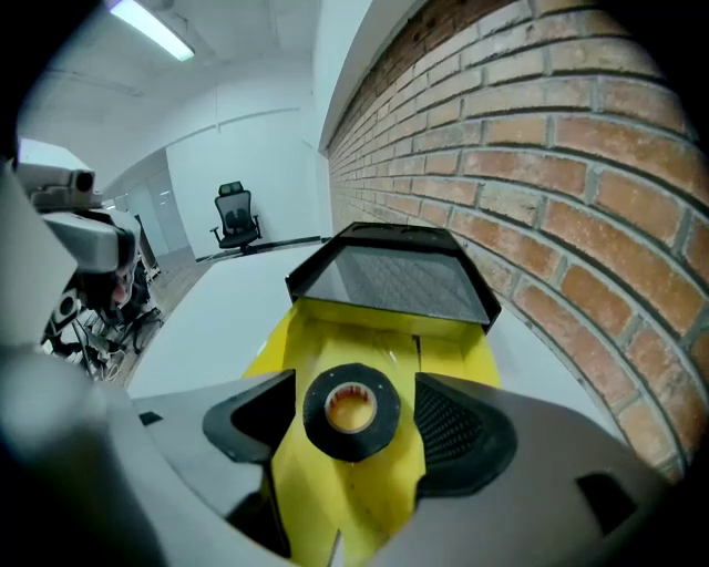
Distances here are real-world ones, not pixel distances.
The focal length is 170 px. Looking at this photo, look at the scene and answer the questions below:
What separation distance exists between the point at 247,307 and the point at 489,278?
16.48 inches

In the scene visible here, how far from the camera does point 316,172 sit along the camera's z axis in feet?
6.786

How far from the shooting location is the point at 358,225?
32.8cm

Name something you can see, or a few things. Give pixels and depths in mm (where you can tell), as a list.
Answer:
- yellow-lined black box (387, 282): 181 mm
- black tape roll (384, 415)

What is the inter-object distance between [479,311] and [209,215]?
315.5 cm

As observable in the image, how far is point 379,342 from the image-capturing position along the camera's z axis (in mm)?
178

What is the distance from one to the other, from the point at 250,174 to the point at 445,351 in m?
2.836

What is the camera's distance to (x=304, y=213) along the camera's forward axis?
2.361 m

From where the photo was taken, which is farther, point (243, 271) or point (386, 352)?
point (243, 271)

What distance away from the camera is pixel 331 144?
152.4cm

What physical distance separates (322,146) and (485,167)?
2.217 m

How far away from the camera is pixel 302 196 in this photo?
87.50 inches

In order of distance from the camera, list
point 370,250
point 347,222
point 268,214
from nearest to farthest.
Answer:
point 370,250, point 347,222, point 268,214

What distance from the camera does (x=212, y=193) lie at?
5.907ft

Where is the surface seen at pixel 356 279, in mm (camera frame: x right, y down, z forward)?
(-1, -8, 188)

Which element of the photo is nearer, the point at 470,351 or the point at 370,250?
the point at 470,351

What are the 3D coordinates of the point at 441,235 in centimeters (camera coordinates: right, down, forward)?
(15.1, -9.3, 27.4)

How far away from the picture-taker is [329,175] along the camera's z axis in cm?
206.4
